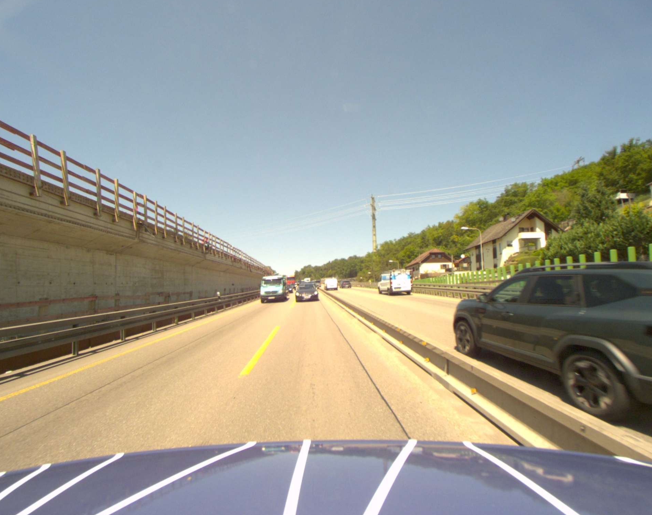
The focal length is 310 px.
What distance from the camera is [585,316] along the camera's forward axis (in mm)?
3562

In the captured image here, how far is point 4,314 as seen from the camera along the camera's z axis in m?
7.21

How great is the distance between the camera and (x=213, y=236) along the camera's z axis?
86.8ft

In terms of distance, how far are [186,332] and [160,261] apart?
9565 millimetres

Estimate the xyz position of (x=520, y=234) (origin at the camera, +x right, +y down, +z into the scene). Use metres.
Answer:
(34.12, -3.78, 58.14)

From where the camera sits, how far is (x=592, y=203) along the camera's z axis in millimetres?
29356

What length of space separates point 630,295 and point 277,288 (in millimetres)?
23509

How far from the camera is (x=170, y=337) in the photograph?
1021cm

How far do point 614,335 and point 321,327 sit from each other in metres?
8.77

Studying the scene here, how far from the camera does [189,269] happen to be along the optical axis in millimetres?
23410

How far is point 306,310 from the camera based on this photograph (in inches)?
704

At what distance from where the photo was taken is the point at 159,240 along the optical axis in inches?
662

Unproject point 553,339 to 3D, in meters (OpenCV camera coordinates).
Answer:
(2.64, 0.98, 3.76)

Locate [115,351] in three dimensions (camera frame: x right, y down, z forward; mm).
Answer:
(-5853, 2613, 8090)

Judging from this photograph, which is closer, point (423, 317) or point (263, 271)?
point (423, 317)

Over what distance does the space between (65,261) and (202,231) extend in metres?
12.6

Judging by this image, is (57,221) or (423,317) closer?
(57,221)

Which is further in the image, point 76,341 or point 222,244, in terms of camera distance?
point 222,244

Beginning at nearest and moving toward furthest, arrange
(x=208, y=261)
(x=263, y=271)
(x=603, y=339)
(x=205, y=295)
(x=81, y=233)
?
1. (x=603, y=339)
2. (x=81, y=233)
3. (x=205, y=295)
4. (x=208, y=261)
5. (x=263, y=271)

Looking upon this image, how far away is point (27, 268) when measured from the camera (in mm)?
9567

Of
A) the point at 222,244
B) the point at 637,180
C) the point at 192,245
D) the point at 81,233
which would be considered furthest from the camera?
the point at 637,180

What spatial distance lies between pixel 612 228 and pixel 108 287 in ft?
95.0

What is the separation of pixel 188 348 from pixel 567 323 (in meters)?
8.07
